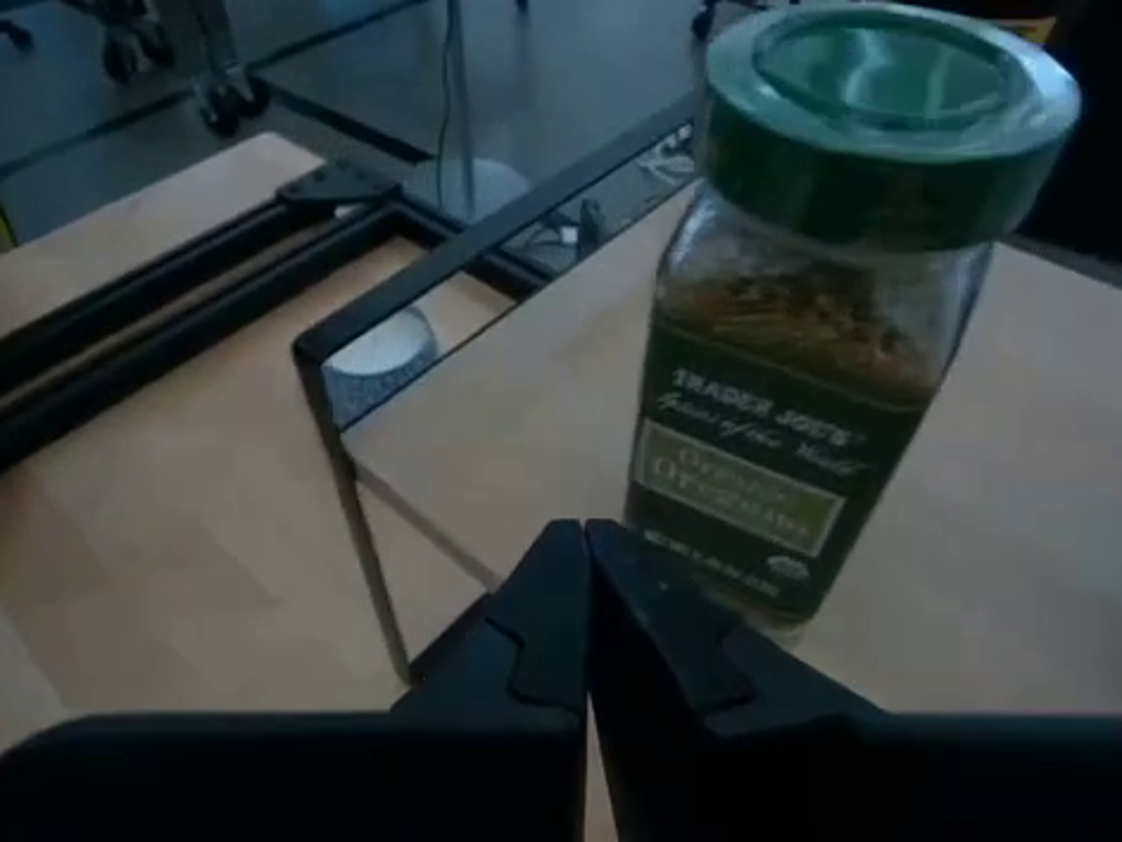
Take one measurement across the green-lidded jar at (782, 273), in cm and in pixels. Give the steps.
True span ≈ 4.1 cm
Opposite edges: (684, 223), (950, 360)
Span in the image = √((950 − 684)² + (360 − 223)²) = 299 px
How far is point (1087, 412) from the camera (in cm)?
19.9
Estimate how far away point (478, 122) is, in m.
2.099
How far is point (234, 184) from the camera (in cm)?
55.4
